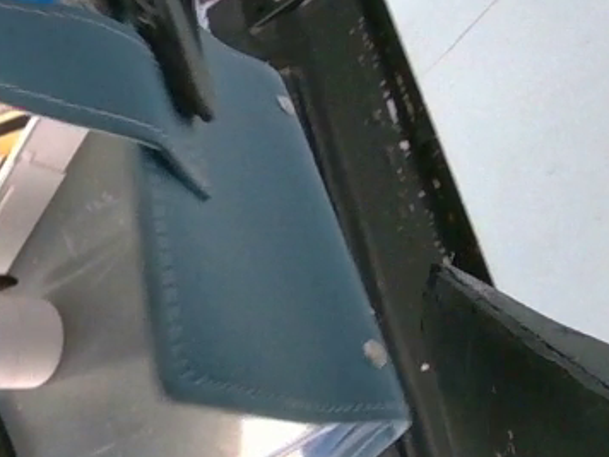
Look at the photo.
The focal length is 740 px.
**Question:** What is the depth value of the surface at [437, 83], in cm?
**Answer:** 44.8 cm from the camera.

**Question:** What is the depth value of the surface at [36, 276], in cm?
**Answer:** 63.5 cm from the camera.

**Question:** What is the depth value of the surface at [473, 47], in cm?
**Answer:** 43.8 cm from the camera.

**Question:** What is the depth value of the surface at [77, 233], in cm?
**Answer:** 61.2 cm from the camera.

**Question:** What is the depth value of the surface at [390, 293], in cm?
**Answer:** 44.1 cm from the camera.

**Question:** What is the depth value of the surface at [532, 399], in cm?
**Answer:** 10.2 cm from the camera.

